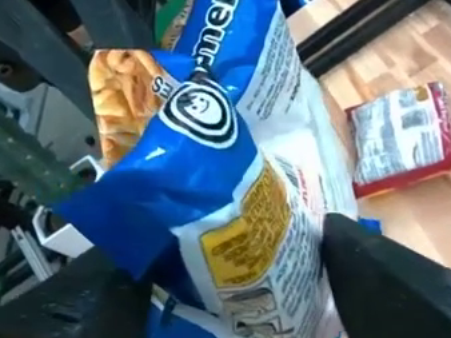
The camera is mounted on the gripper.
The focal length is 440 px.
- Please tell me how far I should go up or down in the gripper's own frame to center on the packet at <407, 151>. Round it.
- Down: 8cm.
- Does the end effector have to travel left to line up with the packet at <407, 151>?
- No.
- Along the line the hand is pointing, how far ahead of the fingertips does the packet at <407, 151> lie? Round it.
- 32cm.
